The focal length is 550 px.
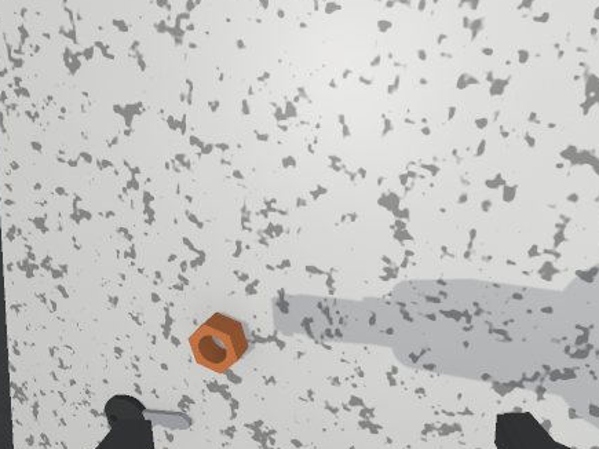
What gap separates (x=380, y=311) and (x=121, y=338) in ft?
0.40

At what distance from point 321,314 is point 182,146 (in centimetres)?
8.0

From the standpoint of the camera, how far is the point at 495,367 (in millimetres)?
186

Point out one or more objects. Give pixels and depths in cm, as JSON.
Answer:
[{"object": "key", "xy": [137, 409], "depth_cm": 25.3}, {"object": "nut", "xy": [211, 350], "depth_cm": 22.3}]

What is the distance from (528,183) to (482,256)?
0.03 metres

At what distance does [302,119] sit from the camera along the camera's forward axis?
0.593ft

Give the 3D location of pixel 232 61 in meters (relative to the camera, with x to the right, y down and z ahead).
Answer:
(-0.022, -0.054, 0.183)

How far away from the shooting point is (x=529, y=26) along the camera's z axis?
0.15m

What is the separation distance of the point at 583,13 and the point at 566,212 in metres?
0.06

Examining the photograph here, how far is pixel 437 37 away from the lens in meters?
0.16

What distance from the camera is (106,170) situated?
217 millimetres

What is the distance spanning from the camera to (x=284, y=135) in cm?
18.5

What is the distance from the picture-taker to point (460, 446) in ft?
0.66

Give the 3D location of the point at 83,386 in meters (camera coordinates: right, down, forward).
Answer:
(-0.103, 0.077, 0.266)

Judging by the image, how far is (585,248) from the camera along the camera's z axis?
0.533ft
